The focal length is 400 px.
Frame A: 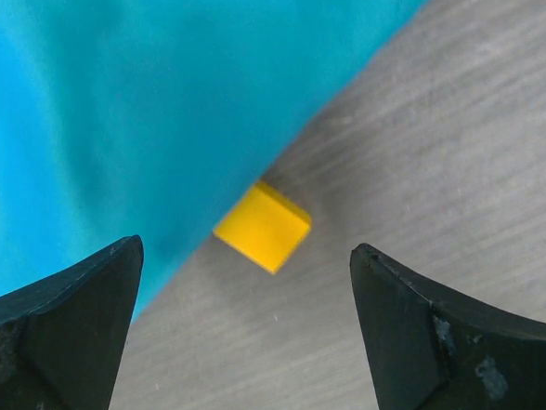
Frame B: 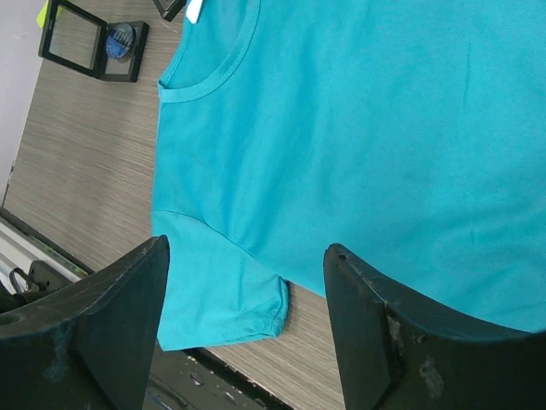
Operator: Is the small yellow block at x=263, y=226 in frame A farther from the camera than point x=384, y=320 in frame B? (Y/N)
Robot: Y
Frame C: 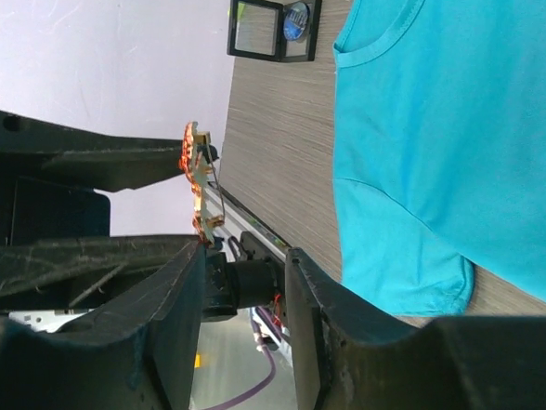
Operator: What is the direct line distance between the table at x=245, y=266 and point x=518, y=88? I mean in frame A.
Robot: 12.2 centimetres
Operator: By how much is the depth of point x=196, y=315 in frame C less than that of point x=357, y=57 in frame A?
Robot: 2.9 centimetres
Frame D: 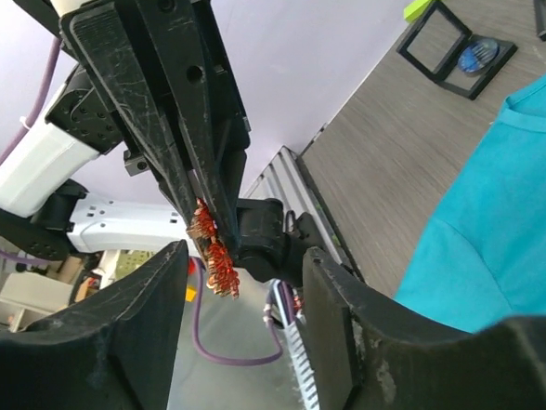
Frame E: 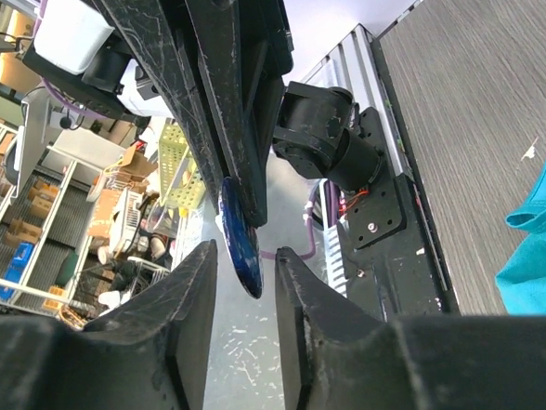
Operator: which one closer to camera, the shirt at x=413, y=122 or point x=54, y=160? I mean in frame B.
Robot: The shirt at x=413, y=122
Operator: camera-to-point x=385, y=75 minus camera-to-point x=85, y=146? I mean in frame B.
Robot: -18.8 centimetres
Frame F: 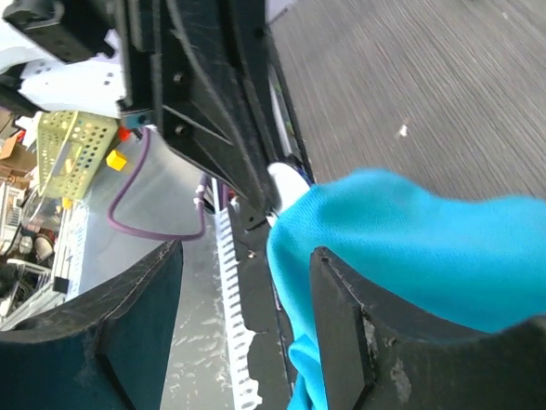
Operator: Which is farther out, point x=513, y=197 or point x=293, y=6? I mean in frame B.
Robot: Point x=293, y=6
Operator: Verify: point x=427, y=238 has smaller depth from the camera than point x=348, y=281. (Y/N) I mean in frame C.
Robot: Y
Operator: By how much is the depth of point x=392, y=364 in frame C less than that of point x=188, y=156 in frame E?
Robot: 77.4 centimetres
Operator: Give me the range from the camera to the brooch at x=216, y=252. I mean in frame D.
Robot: 17.2 centimetres
